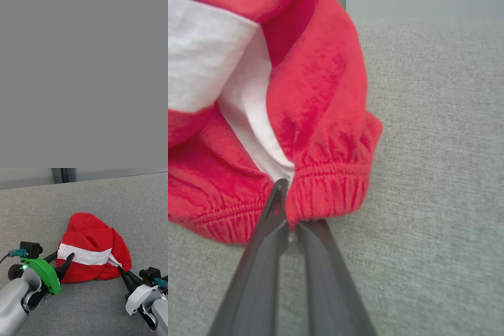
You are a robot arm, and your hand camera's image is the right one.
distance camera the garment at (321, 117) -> Estimated at 9.6 cm.
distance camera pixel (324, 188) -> Estimated at 8.3 cm.
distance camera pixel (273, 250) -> Estimated at 6.6 cm.
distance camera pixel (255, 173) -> Estimated at 10.5 cm.
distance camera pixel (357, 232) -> Estimated at 11.1 cm.
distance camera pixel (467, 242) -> Estimated at 11.1 cm.
